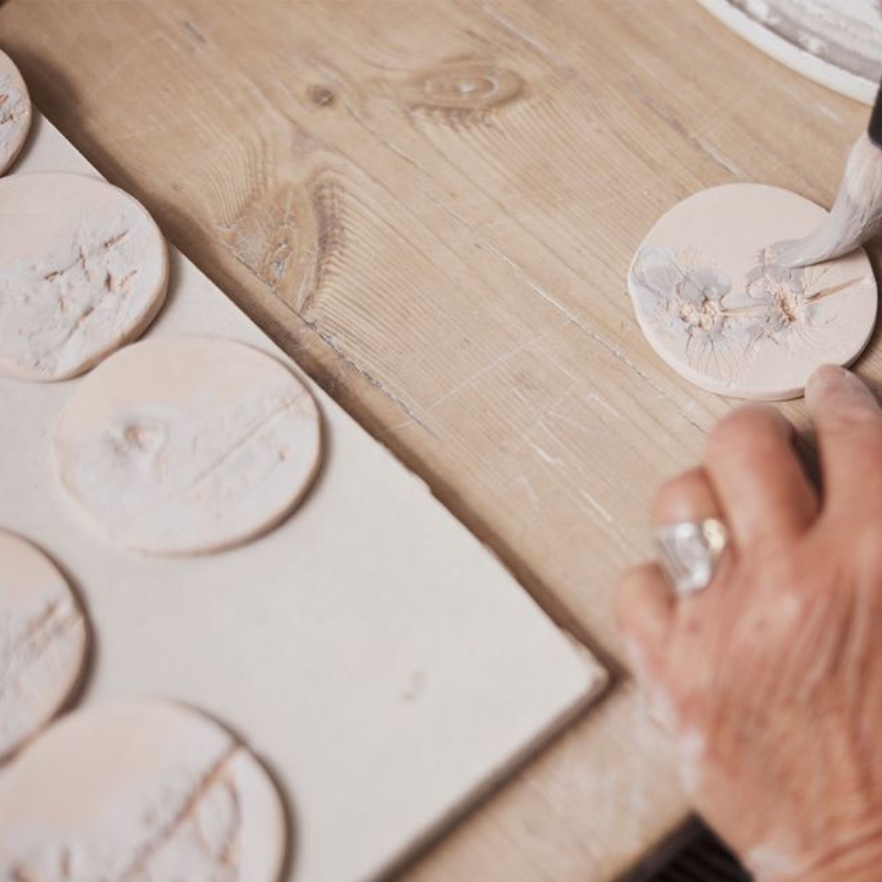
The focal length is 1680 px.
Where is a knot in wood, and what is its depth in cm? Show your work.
Pixel: (464, 87)
Edges: (406, 91), (522, 83)
Apparent size = sqrt((522 - 406)^2 + (91 - 83)^2) = 116 px
True size ≈ 3.9 cm
Distance = focal length * true size / apparent size = 1680 * 3.9 / 116 = 56.5 cm
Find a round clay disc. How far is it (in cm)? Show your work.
Pixel: (187, 445)
Edges: (55, 458), (319, 431)
Apparent size = sqrt((319 - 55)^2 + (458 - 431)^2) = 265 px
True size ≈ 7.7 cm
Distance = focal length * true size / apparent size = 1680 * 7.7 / 265 = 48.8 cm
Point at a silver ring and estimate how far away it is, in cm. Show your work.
Pixel: (690, 553)
Edges: (673, 589), (709, 519)
Apparent size = sqrt((709 - 673)^2 + (589 - 519)^2) = 79 px
True size ≈ 2.2 cm
Distance = focal length * true size / apparent size = 1680 * 2.2 / 79 = 46.8 cm
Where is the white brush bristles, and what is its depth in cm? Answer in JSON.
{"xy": [857, 205], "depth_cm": 50.3}
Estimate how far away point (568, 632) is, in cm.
48.2
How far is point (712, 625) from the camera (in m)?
0.454
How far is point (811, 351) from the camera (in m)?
0.516
